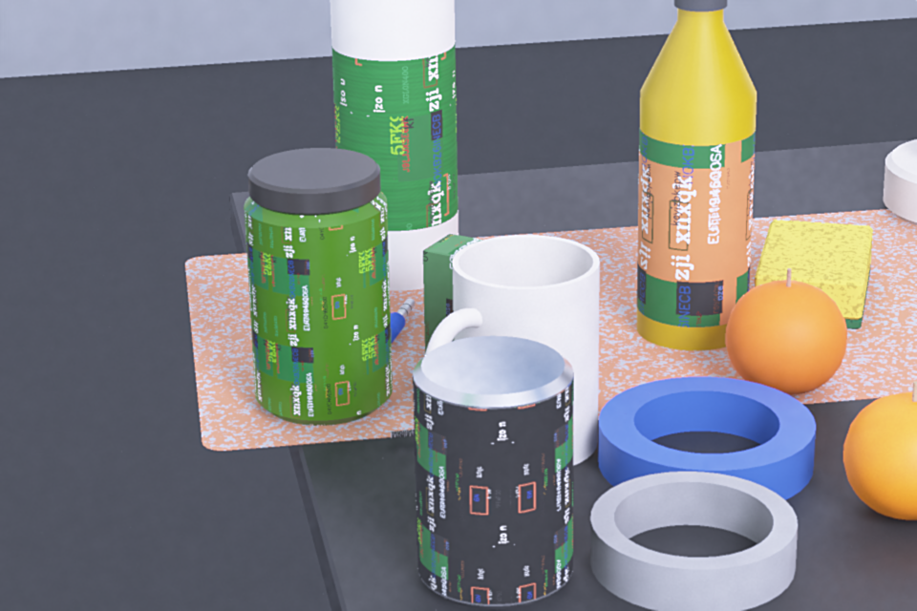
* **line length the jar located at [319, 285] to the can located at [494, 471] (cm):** 22
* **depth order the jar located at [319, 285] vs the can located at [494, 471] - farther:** jar
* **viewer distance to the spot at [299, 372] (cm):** 119
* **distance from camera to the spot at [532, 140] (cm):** 421
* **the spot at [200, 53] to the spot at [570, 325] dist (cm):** 368
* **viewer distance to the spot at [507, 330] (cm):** 112
